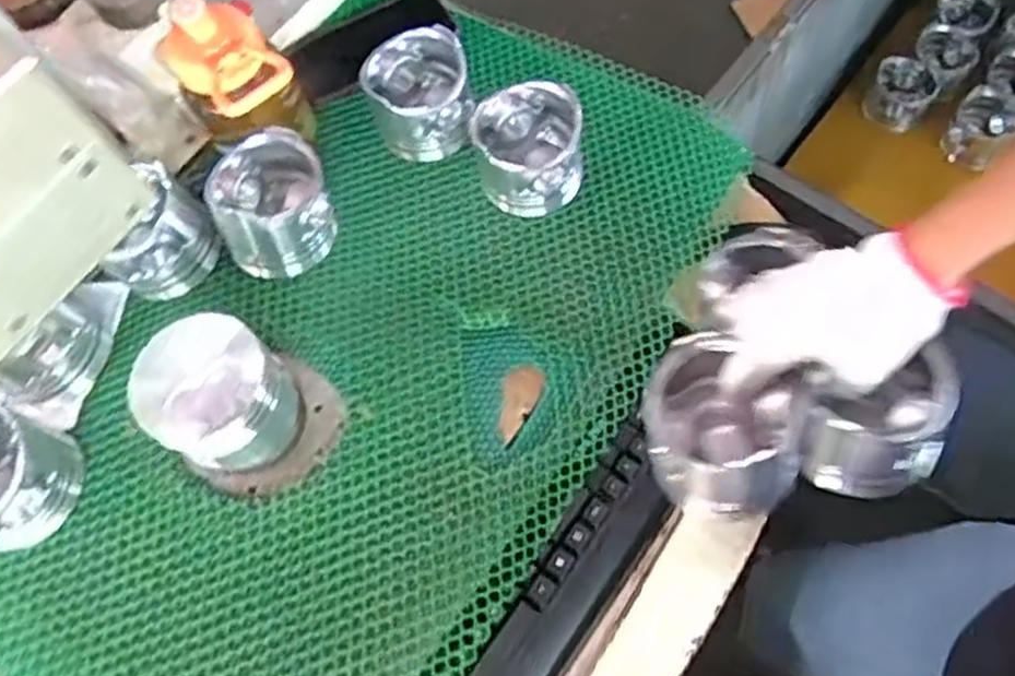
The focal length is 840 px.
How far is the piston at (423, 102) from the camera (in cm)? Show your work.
Edge pixels: (420, 27), (420, 163)
Physical span ~ 12.3 cm
Apparent span = 163 - 27 = 136 px
Depth = focal length * physical span / apparent span = 840 * 12.3 / 136 = 76.0 cm
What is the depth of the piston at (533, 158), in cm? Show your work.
Edge pixels: (530, 80), (530, 219)
Physical span ~ 12.0 cm
Apparent span = 219 - 80 = 139 px
Depth = focal length * physical span / apparent span = 840 * 12.0 / 139 = 72.5 cm
